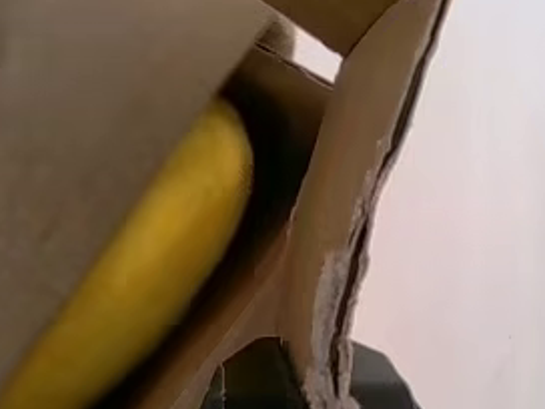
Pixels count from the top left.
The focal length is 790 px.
How far does the camera sit from the surface at [37, 141]? No need to be exact.
11cm

does the surface at [491, 393] sit closer to the lens than the surface at [173, 107] does
Yes or no?
no

So how far away from us is the surface at [535, 139] in this picture? No need to be exact.
23cm

In the actual world, the surface at [169, 299] is how far from the surface at [173, 107]? No need to be exact.
3cm

Could you estimate how far the surface at [169, 299] is from the camera? No need to be exact.
12cm

what is distance of the surface at [315, 27] to the camera
No need to be exact.
11cm

